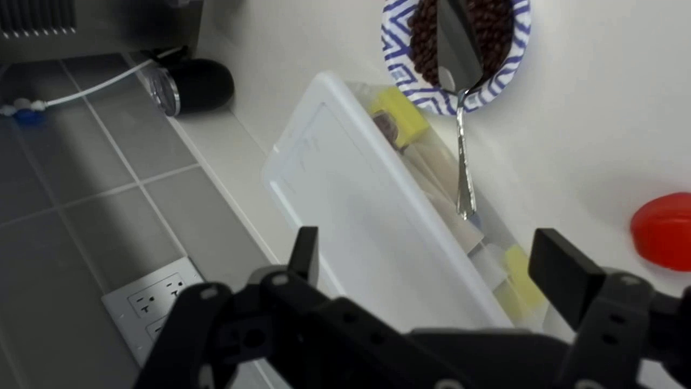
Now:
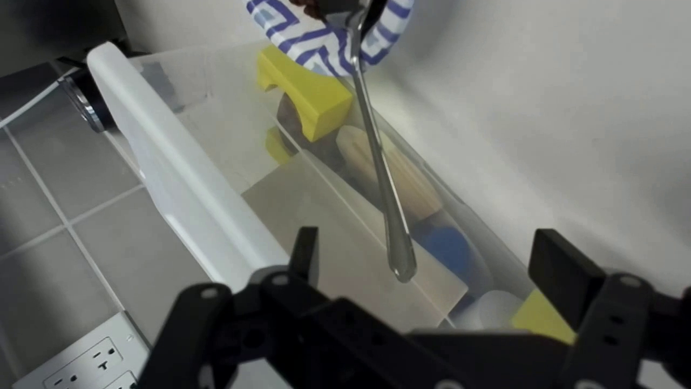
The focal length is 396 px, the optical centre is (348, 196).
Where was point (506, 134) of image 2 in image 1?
[518, 157]
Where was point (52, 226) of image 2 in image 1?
[127, 182]
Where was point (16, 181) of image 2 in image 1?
[94, 141]
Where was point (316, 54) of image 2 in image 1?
[430, 100]
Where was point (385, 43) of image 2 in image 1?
[480, 104]
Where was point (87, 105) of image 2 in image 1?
[176, 92]
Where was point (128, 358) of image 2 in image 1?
hidden
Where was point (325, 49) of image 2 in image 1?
[435, 99]
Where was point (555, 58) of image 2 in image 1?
[550, 126]
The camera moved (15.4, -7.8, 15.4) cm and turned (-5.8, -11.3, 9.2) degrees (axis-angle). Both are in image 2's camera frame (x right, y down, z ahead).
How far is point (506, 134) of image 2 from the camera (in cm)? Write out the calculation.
Same point in image 1: (518, 157)
Lens distortion: small
Corrected for the turn = (518, 157) rotated by (5.8, 11.3, -9.2) degrees = (611, 72)
Shift in x = 611 - 506 = 105 px
Pixels from centre = 611 - 348 = 263 px
Depth = (focal length * move right - pixels from centre * move ahead) / shift = (396 * 15.4 - 263 * 15.4) / 105 = (6098.4 - 4050.2) / 105 = 2048.2 / 105 = 19.5 cm
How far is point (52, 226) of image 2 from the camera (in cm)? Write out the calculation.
Same point in image 1: (127, 182)
Lens distortion: small
Corrected for the turn = (127, 182) rotated by (5.8, 11.3, -9.2) degrees = (217, 171)
Shift in x = 217 - 52 = 165 px
Pixels from centre = 217 - 348 = -131 px
Depth = (focal length * move right - pixels from centre * move ahead) / shift = (396 * 15.4 - (-131) * 15.4) / 165 = (6098.4 - (-2017.4)) / 165 = 8115.8 / 165 = 49.2 cm
